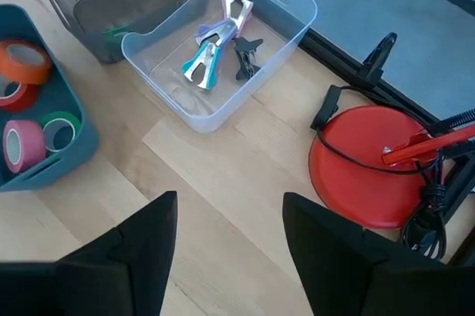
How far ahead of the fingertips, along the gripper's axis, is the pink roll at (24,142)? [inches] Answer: 8.4 inches
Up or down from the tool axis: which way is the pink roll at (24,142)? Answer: Down
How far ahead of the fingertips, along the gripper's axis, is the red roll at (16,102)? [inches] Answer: 10.7 inches
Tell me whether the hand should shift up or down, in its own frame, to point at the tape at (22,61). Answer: Up
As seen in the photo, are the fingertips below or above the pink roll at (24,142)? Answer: Below
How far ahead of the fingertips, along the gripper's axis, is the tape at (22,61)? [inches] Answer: 11.1 inches
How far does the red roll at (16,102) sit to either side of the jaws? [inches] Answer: 10.0 inches to the left
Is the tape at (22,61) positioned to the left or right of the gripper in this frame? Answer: Left
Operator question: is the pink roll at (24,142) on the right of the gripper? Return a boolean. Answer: False
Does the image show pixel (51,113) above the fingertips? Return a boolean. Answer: True
